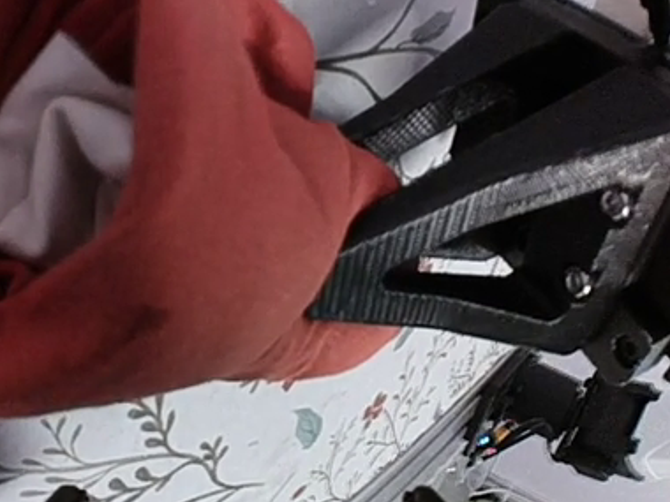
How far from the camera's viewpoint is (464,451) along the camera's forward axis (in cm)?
48.0

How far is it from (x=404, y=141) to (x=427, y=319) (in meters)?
0.035

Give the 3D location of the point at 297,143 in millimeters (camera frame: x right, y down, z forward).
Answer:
(-5, -13, 72)

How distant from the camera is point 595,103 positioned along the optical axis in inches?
4.05

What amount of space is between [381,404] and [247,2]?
19.9 cm

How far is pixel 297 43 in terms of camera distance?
93 mm

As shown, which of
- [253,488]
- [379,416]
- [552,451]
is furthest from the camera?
[552,451]

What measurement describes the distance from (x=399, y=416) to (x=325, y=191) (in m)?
0.228

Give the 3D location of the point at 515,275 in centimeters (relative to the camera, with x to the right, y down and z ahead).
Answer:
(4.2, 0.6, 13.5)

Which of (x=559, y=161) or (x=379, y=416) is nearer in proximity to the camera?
(x=559, y=161)

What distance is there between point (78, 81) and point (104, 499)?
101mm

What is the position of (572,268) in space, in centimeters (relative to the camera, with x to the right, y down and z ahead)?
(5.1, 0.4, 12.3)

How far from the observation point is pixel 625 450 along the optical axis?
42.5 cm

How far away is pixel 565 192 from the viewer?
0.336ft

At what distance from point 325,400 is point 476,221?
4.48 inches

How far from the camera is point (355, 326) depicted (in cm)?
11.7

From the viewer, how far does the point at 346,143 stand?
0.296ft

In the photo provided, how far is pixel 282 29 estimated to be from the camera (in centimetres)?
8.9

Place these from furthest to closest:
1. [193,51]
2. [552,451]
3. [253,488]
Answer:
[552,451]
[253,488]
[193,51]

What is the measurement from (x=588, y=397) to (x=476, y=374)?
0.149 m

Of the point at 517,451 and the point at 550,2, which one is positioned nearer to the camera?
the point at 550,2

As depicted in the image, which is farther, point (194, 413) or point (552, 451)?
point (552, 451)

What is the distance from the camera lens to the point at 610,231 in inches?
4.44
